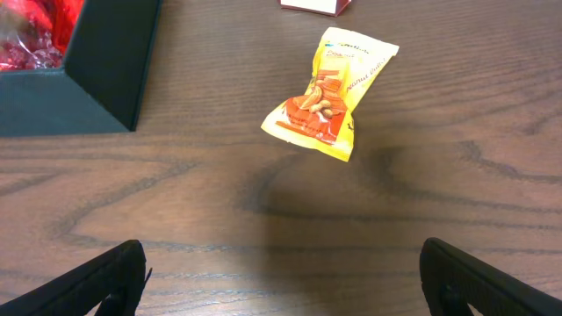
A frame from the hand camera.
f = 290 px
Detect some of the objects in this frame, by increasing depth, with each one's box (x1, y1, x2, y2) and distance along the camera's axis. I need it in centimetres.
1. dark green box: [0, 0, 162, 136]; 19.2 cm
2. yellow snack packet: [262, 27, 399, 162]; 20.9 cm

